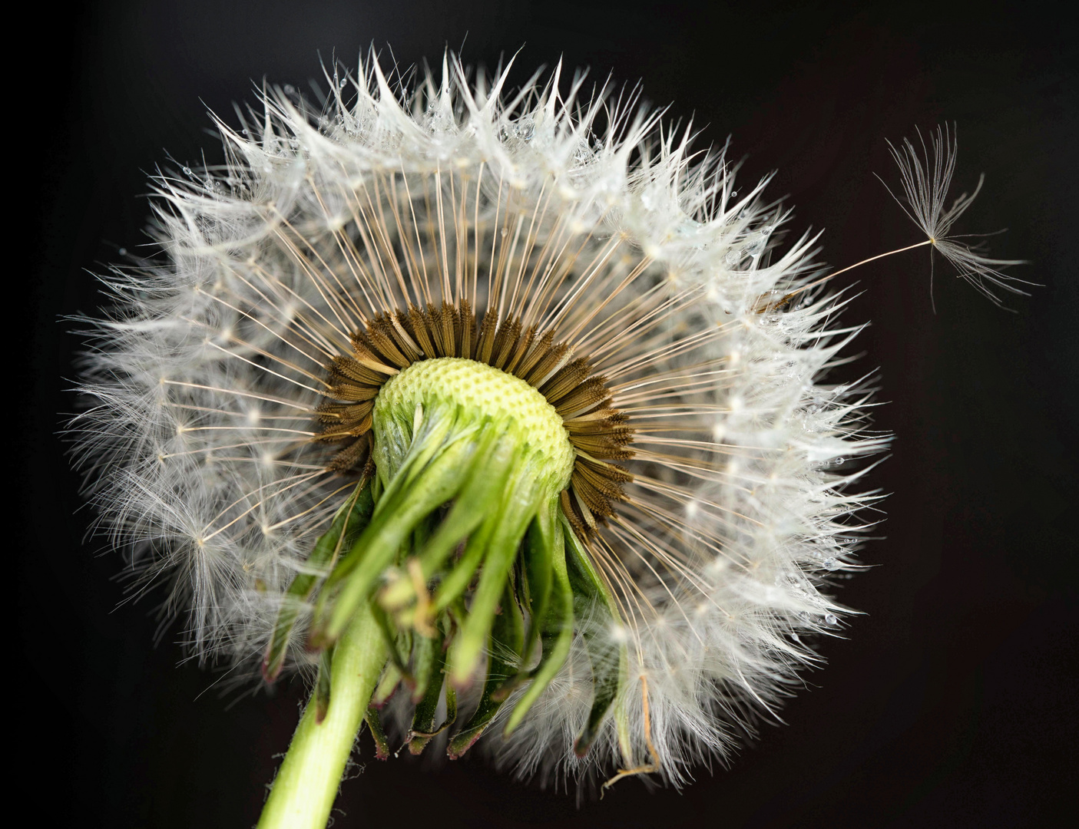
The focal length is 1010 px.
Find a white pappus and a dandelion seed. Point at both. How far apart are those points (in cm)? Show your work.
White pappus: pixel (544, 271), depth ≈ 4.4 cm
Dandelion seed: pixel (942, 216), depth ≈ 5.7 cm
Offset across the image ≈ 2.3 cm
Depth offset = 5.7 − 4.4 = 1.3 cm
Straight-line distance = √(offset across the image² + depth offset²) = √(2.3² + 1.3²) = 2.6 cm
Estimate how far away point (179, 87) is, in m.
0.058
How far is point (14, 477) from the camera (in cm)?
5.5
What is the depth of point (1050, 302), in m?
0.058
